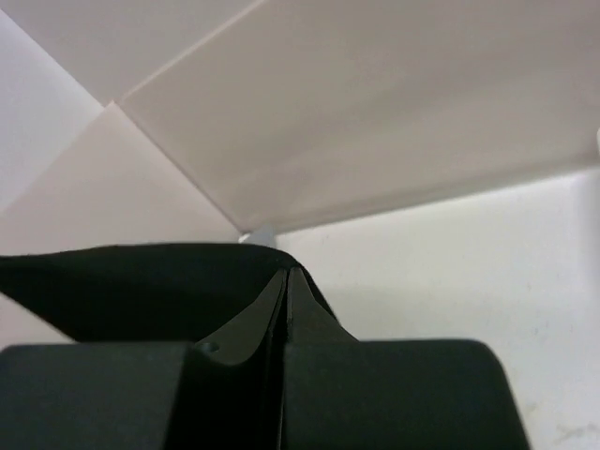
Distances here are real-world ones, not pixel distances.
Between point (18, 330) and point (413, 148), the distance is 0.875 m.
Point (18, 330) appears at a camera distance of 0.702 m.
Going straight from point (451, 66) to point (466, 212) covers 0.312 m.
